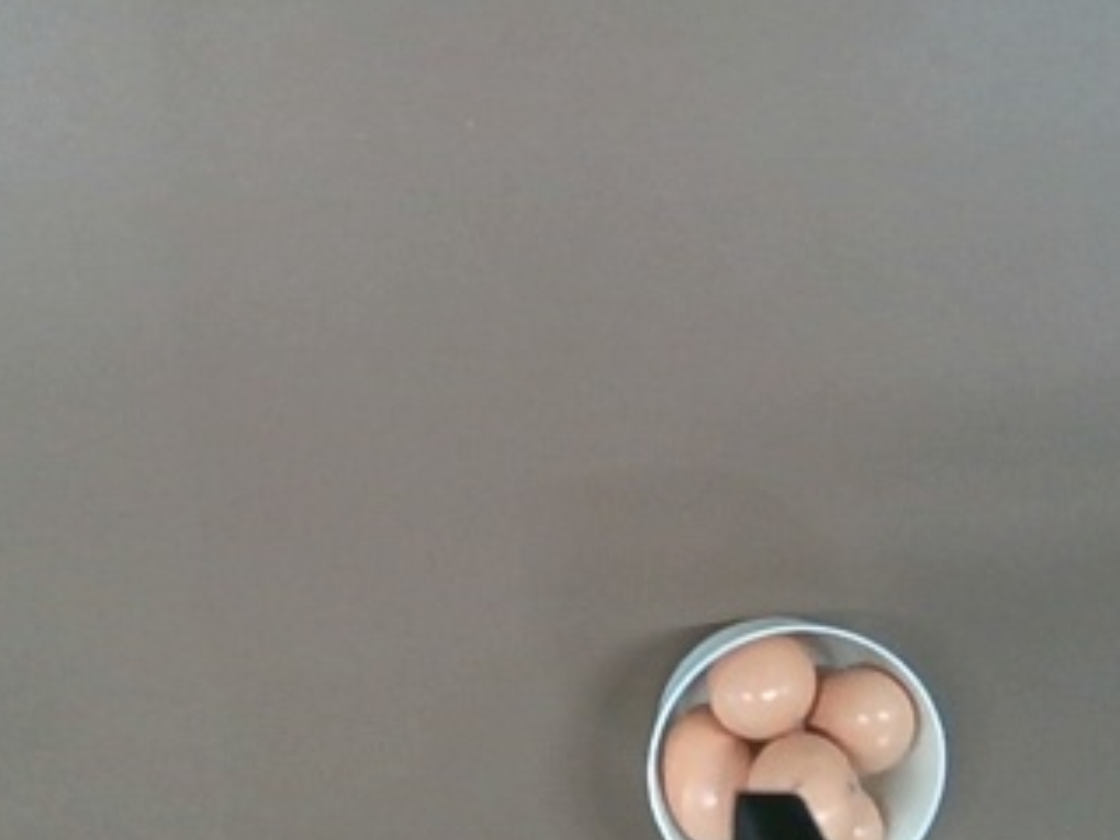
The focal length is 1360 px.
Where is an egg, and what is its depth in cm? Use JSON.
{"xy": [764, 680], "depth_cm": 51.9}
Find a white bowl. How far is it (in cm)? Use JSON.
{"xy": [904, 792], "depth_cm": 53.5}
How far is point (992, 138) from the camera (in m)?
0.544
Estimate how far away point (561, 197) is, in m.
0.547
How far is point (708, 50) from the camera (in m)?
0.540
